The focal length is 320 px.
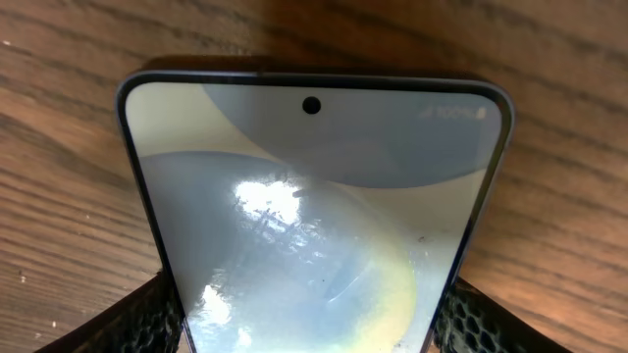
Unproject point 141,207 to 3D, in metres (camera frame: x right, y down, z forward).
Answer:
(-0.045, 0.008, 0.082)

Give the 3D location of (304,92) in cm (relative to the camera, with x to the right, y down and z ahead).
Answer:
(-0.2, -1.6, 6.0)

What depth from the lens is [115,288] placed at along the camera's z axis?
9.9cm

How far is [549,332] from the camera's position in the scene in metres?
0.108

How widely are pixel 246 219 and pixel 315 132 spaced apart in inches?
1.03

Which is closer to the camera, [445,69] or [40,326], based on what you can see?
[445,69]

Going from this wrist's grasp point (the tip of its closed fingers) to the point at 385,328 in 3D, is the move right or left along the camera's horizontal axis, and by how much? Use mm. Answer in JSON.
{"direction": "right", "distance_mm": 21}

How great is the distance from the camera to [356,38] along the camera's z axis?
2.38 inches

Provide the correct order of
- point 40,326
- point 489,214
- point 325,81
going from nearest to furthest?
point 325,81, point 489,214, point 40,326

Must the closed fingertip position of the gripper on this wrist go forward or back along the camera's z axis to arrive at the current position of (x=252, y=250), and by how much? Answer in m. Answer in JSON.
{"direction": "back", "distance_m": 0.018}

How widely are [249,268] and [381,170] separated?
1.62 inches

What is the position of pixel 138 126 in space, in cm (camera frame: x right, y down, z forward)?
(-3.6, -1.0, 6.5)

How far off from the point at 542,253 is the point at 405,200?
51mm

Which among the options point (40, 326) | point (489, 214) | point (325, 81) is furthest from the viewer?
point (40, 326)

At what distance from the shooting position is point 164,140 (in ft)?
0.215

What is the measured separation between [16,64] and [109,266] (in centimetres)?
5.8

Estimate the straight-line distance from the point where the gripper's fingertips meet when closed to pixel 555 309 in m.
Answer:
0.079

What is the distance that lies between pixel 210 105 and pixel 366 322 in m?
0.069

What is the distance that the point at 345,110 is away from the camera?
0.061m

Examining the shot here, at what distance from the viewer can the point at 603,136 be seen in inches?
2.77

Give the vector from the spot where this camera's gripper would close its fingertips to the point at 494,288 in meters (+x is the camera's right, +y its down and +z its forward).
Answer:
(0.056, 0.000, 0.001)

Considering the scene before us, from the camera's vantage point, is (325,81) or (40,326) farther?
(40,326)

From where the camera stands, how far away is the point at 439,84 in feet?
0.204

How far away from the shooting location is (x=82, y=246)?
90 mm

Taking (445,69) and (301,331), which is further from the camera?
(301,331)

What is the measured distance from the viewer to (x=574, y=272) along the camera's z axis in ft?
0.304

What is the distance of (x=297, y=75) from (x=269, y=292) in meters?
0.056
